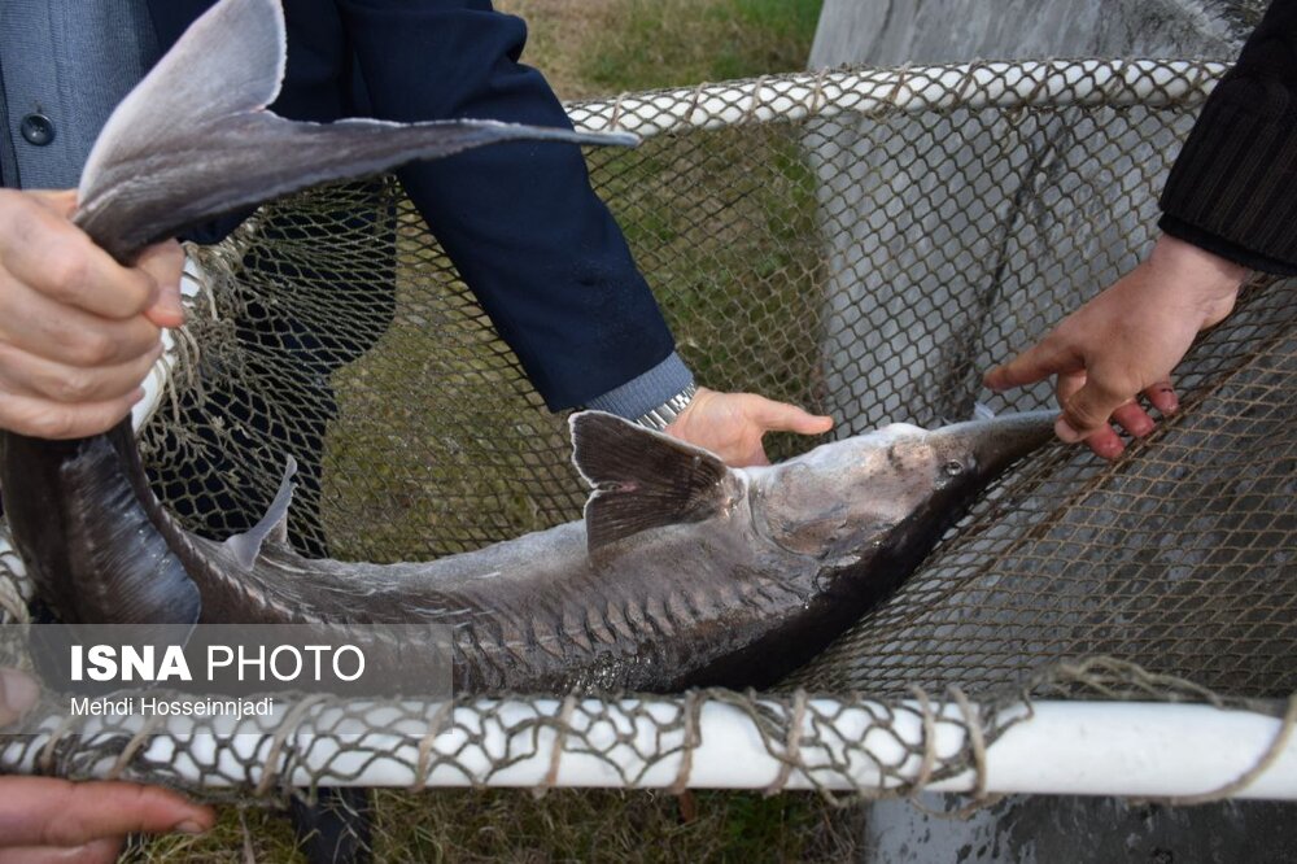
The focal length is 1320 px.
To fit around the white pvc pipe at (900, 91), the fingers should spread 38 mm.
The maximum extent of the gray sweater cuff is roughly 91 mm.
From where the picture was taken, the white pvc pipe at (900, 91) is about 1193 mm away.
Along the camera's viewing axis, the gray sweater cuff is 1124 mm out.
